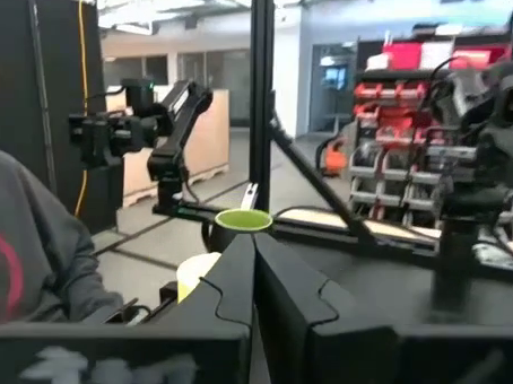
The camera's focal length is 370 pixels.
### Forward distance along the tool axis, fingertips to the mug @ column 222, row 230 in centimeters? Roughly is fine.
35 cm

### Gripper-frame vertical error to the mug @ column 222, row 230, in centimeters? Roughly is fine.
18 cm down

